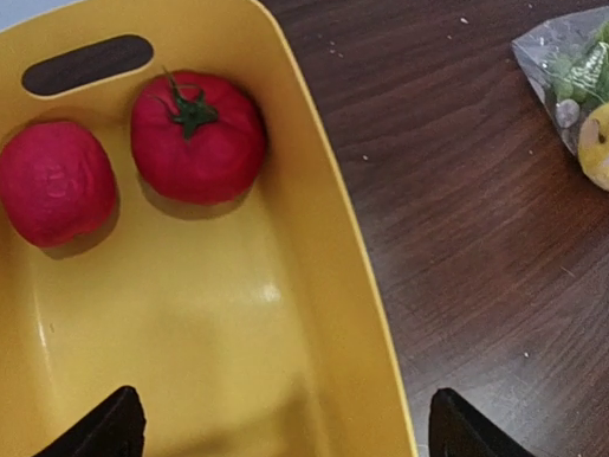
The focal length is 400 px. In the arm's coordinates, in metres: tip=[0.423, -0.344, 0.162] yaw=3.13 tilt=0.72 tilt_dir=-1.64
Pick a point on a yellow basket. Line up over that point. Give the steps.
Yellow basket: pixel (252, 346)
Where the gripper would land: (274, 361)
Error right in the picture ≈ -0.014 m
Error up in the picture ≈ 0.010 m
Picture right, in the arm's axes = (cos(yaw), sin(yaw)) = (cos(3.13), sin(3.13)) = (-1.000, 0.012)
Picture up, in the arm's axes = (-sin(yaw), cos(yaw)) = (-0.012, -1.000)
Move = error right × picture right + error up × picture up = -0.014 × (-1.000, 0.012) + 0.010 × (-0.012, -1.000) = (0.014, -0.010) m
New position = tip + move = (0.423, -0.344) + (0.014, -0.010) = (0.437, -0.354) m
Distance to move = √(0.014² + (-0.010)²) = 0.017 m
Lined up before the move (within 0.02 m)? 0.017 < 0.02, so yes
